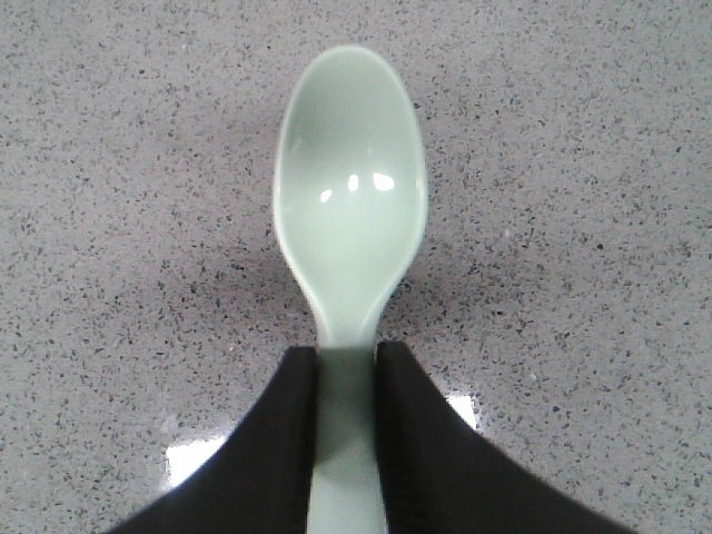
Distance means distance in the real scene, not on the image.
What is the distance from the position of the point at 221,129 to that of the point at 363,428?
0.720 ft

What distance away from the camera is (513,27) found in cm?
30.5

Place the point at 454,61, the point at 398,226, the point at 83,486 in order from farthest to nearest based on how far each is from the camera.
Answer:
1. the point at 454,61
2. the point at 83,486
3. the point at 398,226

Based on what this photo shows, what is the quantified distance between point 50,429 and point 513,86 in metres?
0.30

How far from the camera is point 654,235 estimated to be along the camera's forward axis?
0.948 ft

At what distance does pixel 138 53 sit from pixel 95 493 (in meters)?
0.23

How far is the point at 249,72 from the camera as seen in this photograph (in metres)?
0.30

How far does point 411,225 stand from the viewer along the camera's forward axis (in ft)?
0.45

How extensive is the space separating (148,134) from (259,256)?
0.292 feet

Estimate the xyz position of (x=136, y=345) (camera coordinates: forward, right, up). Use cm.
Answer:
(28.0, -10.4, -5.2)

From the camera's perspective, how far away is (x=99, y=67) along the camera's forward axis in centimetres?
30.0

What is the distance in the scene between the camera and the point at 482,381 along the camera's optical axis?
279mm

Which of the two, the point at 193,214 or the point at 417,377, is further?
the point at 193,214

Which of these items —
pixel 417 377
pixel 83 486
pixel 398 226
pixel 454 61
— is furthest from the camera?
pixel 454 61

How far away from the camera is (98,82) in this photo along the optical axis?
0.30m

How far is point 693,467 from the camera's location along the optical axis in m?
0.27

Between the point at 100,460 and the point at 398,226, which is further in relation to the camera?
the point at 100,460

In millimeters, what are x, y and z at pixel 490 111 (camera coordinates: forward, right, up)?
(298, 79, 71)

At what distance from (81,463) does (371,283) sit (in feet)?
0.72

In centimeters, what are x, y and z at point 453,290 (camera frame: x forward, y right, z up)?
(28.5, 5.7, -2.5)

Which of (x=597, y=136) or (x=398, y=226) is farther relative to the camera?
(x=597, y=136)

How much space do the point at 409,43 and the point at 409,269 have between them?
124 mm

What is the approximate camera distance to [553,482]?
27.3 cm
